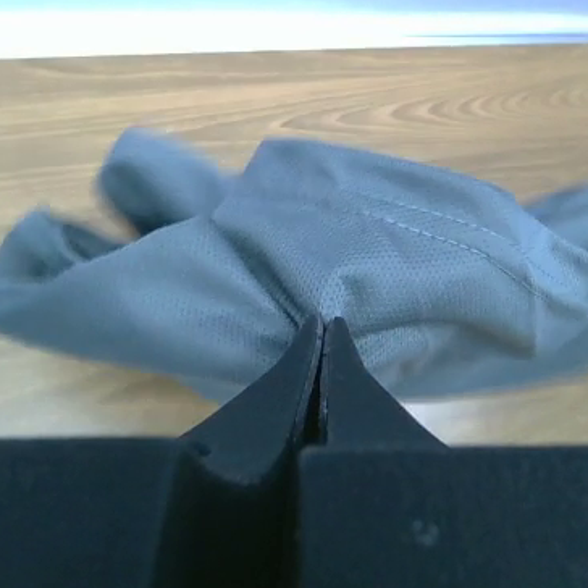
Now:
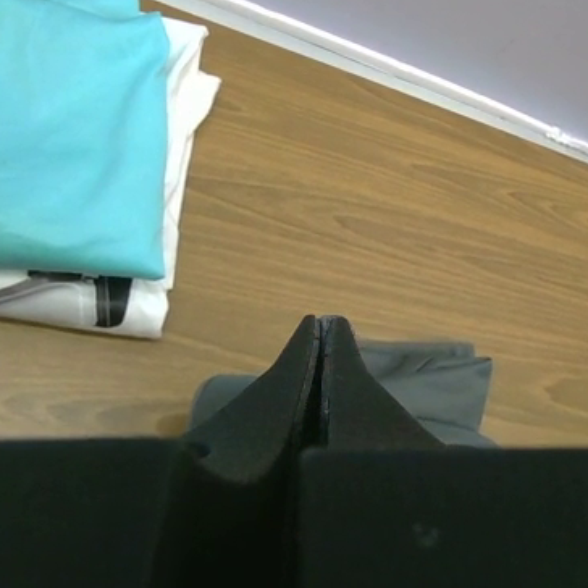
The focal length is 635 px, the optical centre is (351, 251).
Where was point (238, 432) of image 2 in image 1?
on the gripper
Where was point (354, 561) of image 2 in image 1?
on the gripper
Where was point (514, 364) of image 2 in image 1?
hidden
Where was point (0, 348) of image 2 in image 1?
out of view
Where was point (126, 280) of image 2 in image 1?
out of view
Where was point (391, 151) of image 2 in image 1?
[113, 135]
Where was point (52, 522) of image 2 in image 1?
on the gripper
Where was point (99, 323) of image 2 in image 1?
out of view
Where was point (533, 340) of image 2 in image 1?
hidden
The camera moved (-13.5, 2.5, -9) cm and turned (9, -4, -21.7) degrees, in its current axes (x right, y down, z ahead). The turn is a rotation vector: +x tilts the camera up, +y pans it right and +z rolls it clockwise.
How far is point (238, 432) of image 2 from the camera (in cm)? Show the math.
Same point in image 1: it moves with the camera, so can't triangulate
Depth ≈ 8.1 cm
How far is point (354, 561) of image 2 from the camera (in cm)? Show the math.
Same point in image 1: it moves with the camera, so can't triangulate
Depth ≈ 2.9 cm
